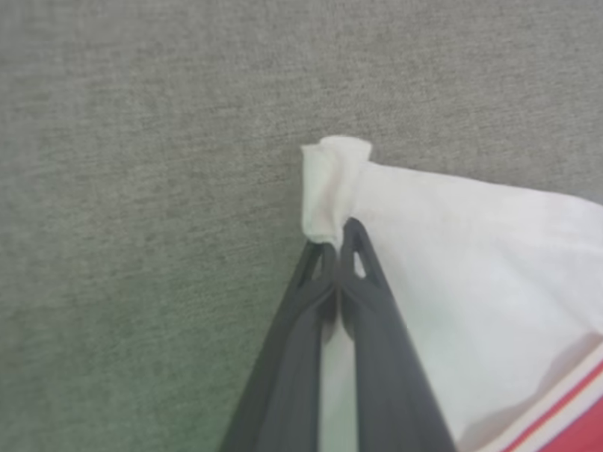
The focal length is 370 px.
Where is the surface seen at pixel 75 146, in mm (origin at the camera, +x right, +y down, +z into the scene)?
(-68, -24, 119)

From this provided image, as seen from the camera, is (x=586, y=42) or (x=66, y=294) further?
(x=586, y=42)

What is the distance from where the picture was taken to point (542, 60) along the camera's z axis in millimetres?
135

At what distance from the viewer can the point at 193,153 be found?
122mm

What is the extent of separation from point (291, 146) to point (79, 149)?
0.063 meters

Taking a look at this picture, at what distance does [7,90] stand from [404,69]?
128 mm

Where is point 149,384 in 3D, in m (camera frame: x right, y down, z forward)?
(-0.044, 0.047, 0.119)

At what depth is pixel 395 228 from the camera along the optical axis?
11.9 cm

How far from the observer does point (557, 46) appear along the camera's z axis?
136 millimetres

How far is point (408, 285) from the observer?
11.8 cm

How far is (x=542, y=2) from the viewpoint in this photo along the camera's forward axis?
0.451ft

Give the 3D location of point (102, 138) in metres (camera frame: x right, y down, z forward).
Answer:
(-0.060, -0.027, 0.120)

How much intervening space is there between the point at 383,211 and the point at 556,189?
0.076 m

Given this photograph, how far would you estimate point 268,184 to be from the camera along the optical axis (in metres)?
0.123

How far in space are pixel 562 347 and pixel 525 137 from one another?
80 millimetres

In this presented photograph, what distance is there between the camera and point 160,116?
0.399ft

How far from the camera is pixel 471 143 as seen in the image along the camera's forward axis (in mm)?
130

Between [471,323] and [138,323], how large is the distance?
10.5cm

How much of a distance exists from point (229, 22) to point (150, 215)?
2.74 inches
